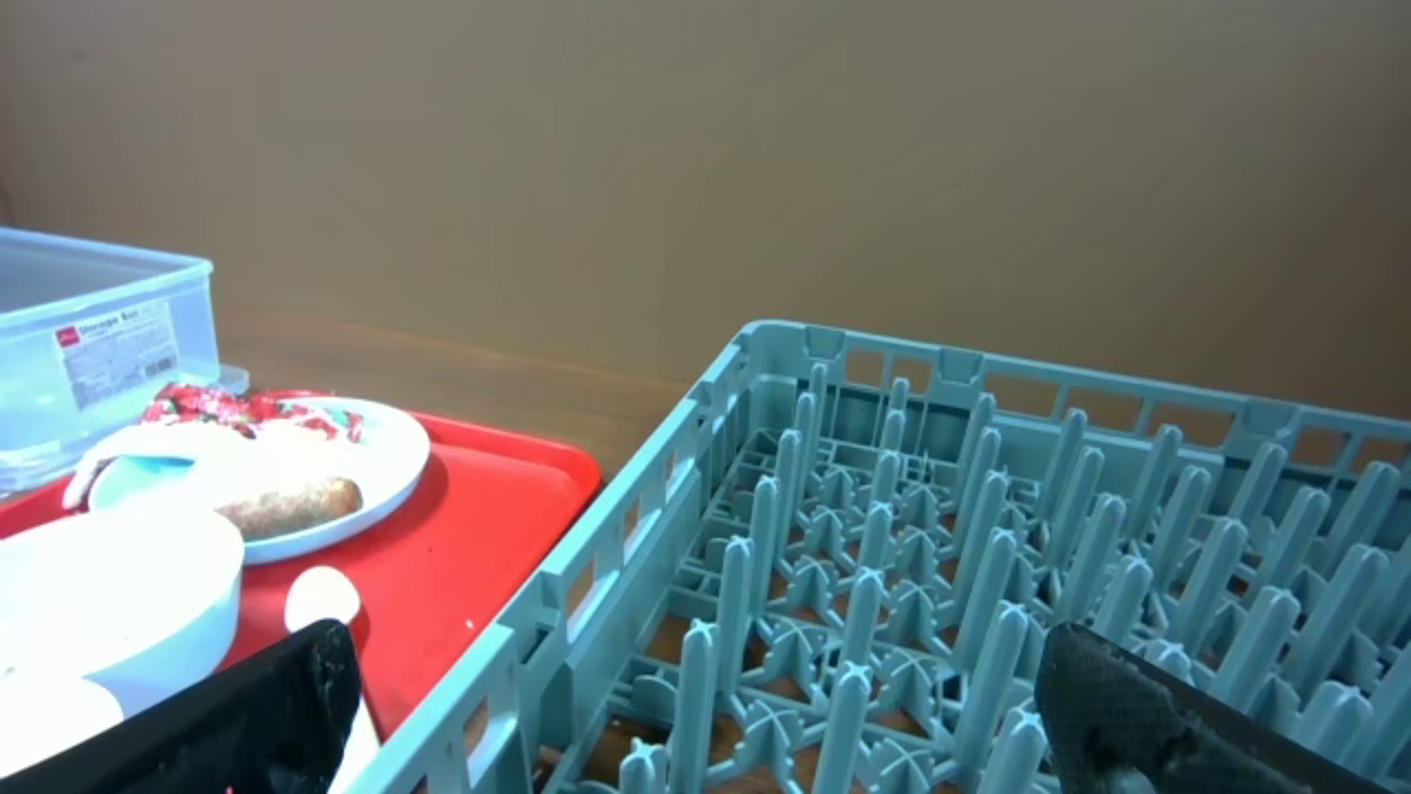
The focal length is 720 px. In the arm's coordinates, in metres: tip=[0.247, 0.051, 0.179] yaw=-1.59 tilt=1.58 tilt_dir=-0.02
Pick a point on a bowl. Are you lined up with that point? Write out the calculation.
Bowl: at (120, 576)
Spot straight below the gripper: below the picture
Gap right in the picture ≈ -0.259 m
Gap up in the picture ≈ 0.190 m
Picture right, in the arm's axes = (cos(yaw), sin(yaw)) = (cos(-1.59), sin(-1.59)) = (-0.019, -1.000)
Picture up, in the arm's axes = (-sin(yaw), cos(yaw)) = (1.000, -0.019)
Move = gap right × picture right + gap up × picture up = -0.259 × (-0.019, -1.000) + 0.190 × (1.000, -0.019) = (0.195, 0.255) m
Goal = tip + move = (0.247, 0.051) + (0.195, 0.255) = (0.442, 0.306) m
Distance to move = √(0.195² + 0.255²) = 0.321 m
Lined up (within 0.02 m)? 0.321 ≥ 0.02, so no
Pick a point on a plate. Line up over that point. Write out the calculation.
Plate: at (393, 442)
Spot straight below the gripper: below the picture
Gap right in the picture ≈ -0.199 m
Gap up in the picture ≈ 0.356 m
Picture right, in the arm's axes = (cos(yaw), sin(yaw)) = (cos(-1.59), sin(-1.59)) = (-0.019, -1.000)
Picture up, in the arm's axes = (-sin(yaw), cos(yaw)) = (1.000, -0.019)
Move = gap right × picture right + gap up × picture up = -0.199 × (-0.019, -1.000) + 0.356 × (1.000, -0.019) = (0.360, 0.192) m
Goal = tip + move = (0.247, 0.051) + (0.360, 0.192) = (0.607, 0.243) m
Distance to move = √(0.360² + 0.192²) = 0.408 m
Already lined up (within 0.02 m)? 0.408 ≥ 0.02, so no
